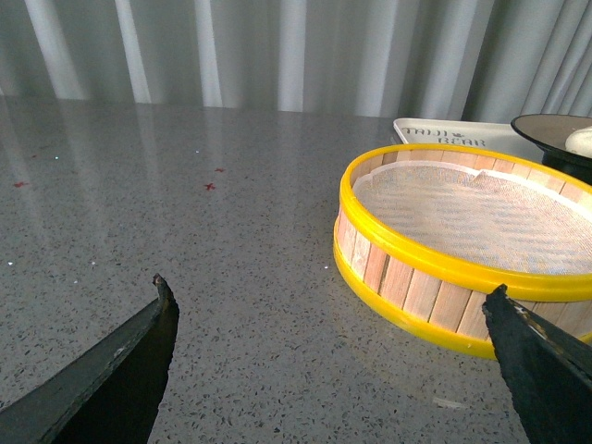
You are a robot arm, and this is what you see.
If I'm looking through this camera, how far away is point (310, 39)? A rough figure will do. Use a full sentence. The depth of point (310, 39) is 26in.
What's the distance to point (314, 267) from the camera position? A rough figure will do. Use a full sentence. Point (314, 267) lies at roughly 12in from the camera.
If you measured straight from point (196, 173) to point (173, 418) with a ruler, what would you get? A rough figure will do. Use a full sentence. The segment joining point (196, 173) and point (173, 418) has a length of 13in.
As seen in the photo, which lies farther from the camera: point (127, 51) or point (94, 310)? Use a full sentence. Between point (127, 51) and point (94, 310), the object deeper in the scene is point (127, 51).
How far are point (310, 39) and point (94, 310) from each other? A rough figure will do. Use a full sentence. Measured point to point, point (310, 39) and point (94, 310) are 23in apart.
